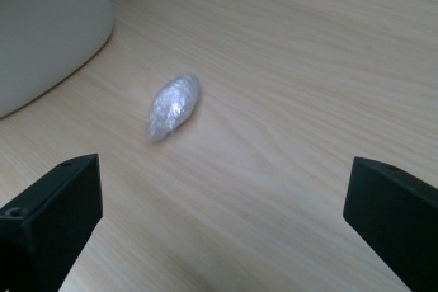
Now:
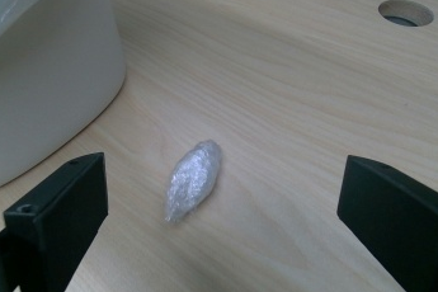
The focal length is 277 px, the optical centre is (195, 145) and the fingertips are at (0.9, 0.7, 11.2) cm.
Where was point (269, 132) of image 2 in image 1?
[244, 70]
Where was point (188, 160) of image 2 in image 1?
[169, 87]
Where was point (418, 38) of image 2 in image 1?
out of view
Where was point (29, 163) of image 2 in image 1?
[26, 98]
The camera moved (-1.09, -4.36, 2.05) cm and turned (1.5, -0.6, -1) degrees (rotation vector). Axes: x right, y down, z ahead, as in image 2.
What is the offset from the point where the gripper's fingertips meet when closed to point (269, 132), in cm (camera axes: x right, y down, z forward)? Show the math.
In image 1: (244, 70)
Lens distortion: small
Corrected for the turn = (244, 70) rotated by (-1.5, 0.6, 1) degrees = (248, 78)
Shift in y = 78 - 132 = -54 px
Pixels from centre = 78 - 145 = -67 px
Depth = (focal length * move down - pixels from centre * move ahead) / shift = (277 * (-4.36) - (-67) * 2.05) / (-54) = (-1207.72 - (-137.35)) / (-54) = -1070.37 / (-54) = 19.8 cm
Right of the camera = (x - centre x) * depth / focal length = (269 - 195) * 19.8 / 277 = 5.3 cm
Down from the camera = (y - centre y) * depth / focal length = (132 - 145) * 19.8 / 277 = -0.9 cm
From the fingertips = (right, down, depth) - fingertips = (5.3, -0.9, 19.8) - (0.9, 0.7, 11.2) = (4.4, -1.6, 8.6) cm
If I closed now, would that point be between the fingertips? no
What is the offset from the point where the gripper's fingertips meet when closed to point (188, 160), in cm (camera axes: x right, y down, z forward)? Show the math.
In image 1: (169, 87)
Lens distortion: small
Corrected for the turn = (169, 87) rotated by (-1.5, 0.6, 1) degrees = (173, 94)
Shift in y = 94 - 160 = -66 px
Pixels from centre = 94 - 145 = -51 px
Depth = (focal length * move down - pixels from centre * move ahead) / shift = (277 * (-4.36) - (-51) * 2.05) / (-66) = (-1207.72 - (-104.55)) / (-66) = -1103.17 / (-66) = 16.7 cm
Right of the camera = (x - centre x) * depth / focal length = (188 - 195) * 16.7 / 277 = -0.4 cm
Down from the camera = (y - centre y) * depth / focal length = (160 - 145) * 16.7 / 277 = 0.9 cm
From the fingertips = (right, down, depth) - fingertips = (-0.4, 0.9, 16.7) - (0.9, 0.7, 11.2) = (-1.3, 0.2, 5.5) cm
If I closed now, would that point be between the fingertips? no
